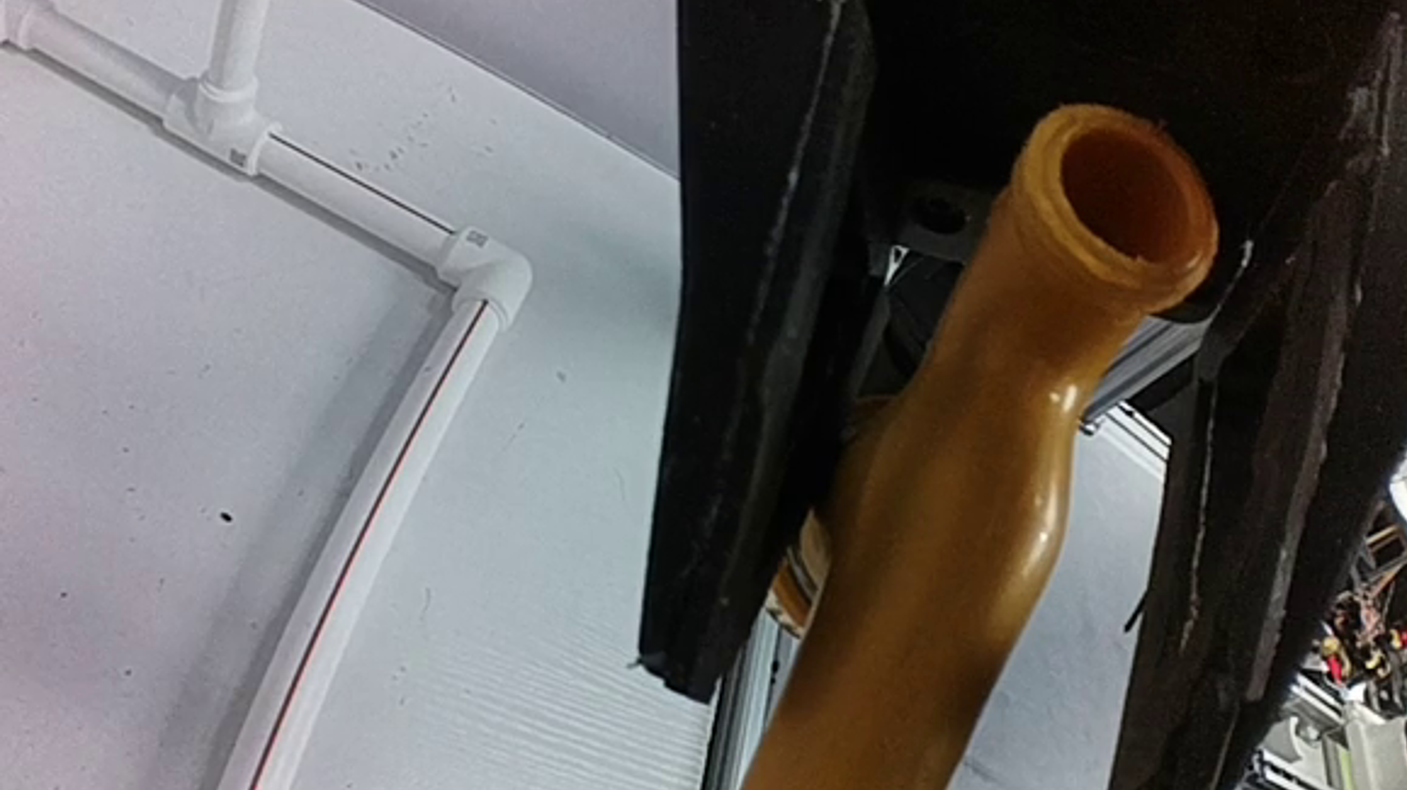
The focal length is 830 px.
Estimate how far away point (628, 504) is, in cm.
43.2
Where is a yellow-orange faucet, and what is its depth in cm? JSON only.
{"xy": [941, 516], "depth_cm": 7.0}
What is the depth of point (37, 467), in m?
0.26
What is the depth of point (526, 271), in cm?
43.3
